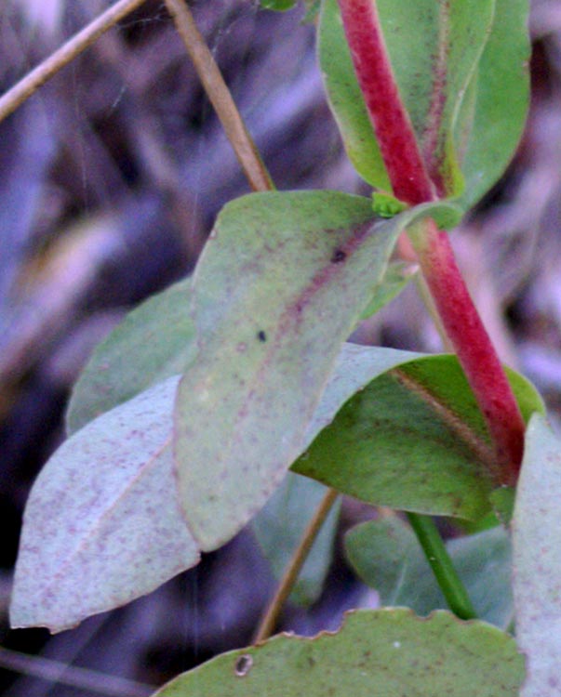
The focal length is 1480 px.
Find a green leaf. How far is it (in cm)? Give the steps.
Location: (270, 342)
Opposite edges: (194, 534), (328, 191)
Size in the image = √((328 - 194)² + (534 - 191)²) = 368 px
Real size ≈ 4.4 cm
Depth = focal length · real size / size in the image = 1480 · 4.4 / 368 = 17.7 cm
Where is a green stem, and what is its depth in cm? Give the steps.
Location: (442, 566)
Opposite edges: (416, 513), (469, 619)
Size in the image = √((469 - 416)² + (619 - 513)²) = 119 px
Real size ≈ 1.9 cm
Depth = focal length · real size / size in the image = 1480 · 1.9 / 119 = 23.6 cm
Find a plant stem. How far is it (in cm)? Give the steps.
Location: (472, 348)
Opposite edges: (423, 221), (514, 483)
Size in the image = √((514 - 423)² + (483 - 221)²) = 277 px
Real size ≈ 3.7 cm
Depth = focal length · real size / size in the image = 1480 · 3.7 / 277 = 19.8 cm
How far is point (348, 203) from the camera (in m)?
0.194
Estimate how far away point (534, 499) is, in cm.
18.6
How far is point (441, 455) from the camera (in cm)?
21.2
